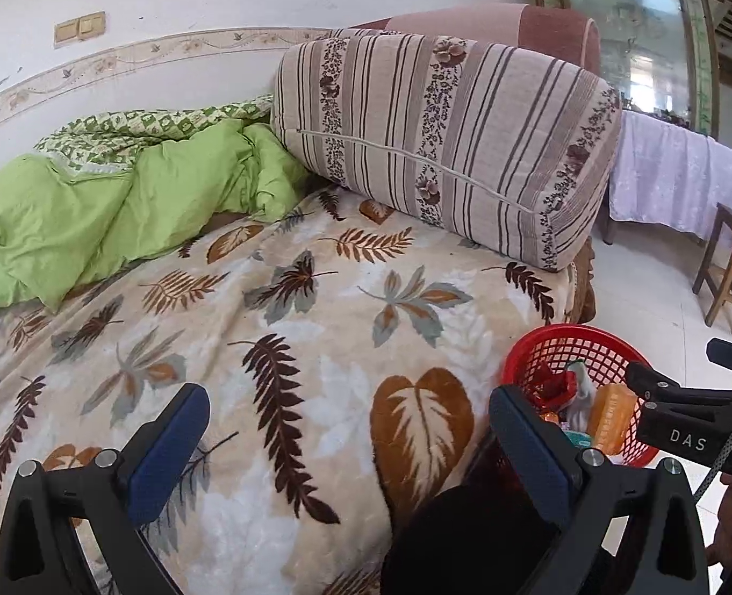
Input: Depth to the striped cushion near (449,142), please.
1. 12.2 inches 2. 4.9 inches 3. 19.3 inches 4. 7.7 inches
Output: 3
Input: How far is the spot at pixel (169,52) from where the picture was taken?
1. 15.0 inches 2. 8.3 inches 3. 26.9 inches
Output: 3
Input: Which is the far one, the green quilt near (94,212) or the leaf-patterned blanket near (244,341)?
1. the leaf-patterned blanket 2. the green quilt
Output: 2
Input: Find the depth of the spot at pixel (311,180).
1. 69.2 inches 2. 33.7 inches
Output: 2
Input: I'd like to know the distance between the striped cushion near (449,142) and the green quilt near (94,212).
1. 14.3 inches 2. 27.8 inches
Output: 2
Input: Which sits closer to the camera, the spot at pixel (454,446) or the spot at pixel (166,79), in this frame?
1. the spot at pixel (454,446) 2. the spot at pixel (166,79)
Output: 1
